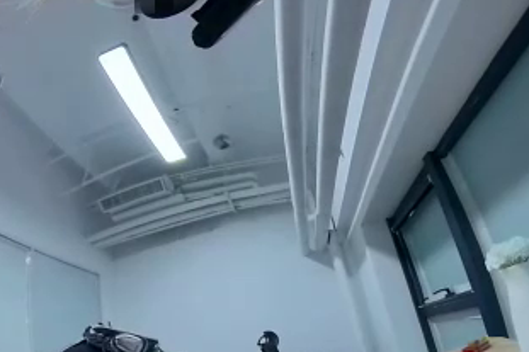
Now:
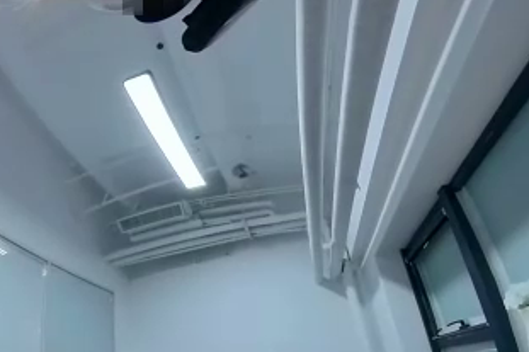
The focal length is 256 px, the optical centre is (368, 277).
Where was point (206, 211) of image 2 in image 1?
[188, 185]
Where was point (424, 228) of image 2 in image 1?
[410, 196]
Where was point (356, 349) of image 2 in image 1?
[343, 320]
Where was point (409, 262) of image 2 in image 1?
[395, 231]
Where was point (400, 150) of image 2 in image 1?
[384, 115]
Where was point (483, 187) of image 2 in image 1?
[469, 153]
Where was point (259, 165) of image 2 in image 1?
[240, 135]
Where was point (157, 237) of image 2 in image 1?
[139, 214]
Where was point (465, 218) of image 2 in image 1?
[450, 185]
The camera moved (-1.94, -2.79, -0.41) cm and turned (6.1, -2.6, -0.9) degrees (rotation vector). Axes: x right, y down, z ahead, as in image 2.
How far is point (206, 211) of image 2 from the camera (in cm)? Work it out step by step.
Same point in image 1: (188, 185)
Lens distortion: too large to triangulate
Estimated depth ≈ 267.6 cm
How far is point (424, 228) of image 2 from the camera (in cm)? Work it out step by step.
Same point in image 1: (410, 196)
Lens distortion: small
Without the rotation = (410, 196) rotated by (-6.1, 2.6, 0.9) degrees = (422, 225)
Parallax in y = 225 - 228 = -3 px, too small to triangulate
Estimated depth ≈ 182.0 cm
